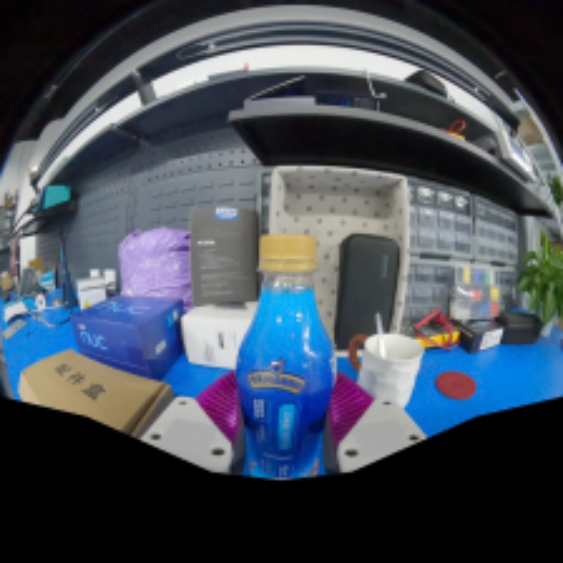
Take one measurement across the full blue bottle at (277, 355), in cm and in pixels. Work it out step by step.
Actual size ≈ 4.6 cm
Edge pixels: (237, 355), (333, 355)
Size in pixels = 333 - 237 = 96 px
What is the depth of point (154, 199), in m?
0.665
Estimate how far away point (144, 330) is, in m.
0.265
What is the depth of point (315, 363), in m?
0.093
